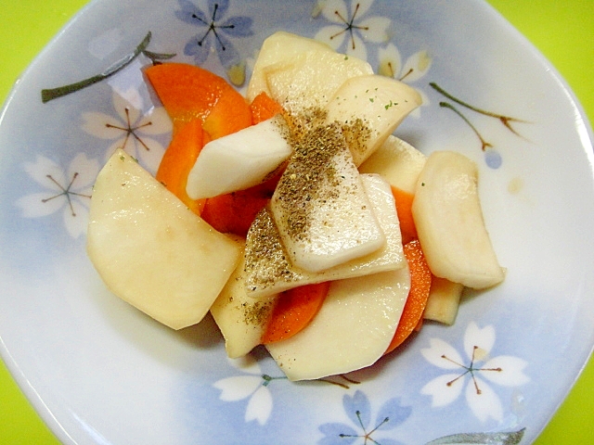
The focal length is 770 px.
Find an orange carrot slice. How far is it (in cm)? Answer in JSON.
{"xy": [414, 294], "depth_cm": 19.0}
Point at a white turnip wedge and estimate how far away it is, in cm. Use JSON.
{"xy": [155, 247], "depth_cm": 18.6}
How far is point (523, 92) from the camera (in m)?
0.190
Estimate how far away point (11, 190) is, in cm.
18.8
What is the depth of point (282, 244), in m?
0.184
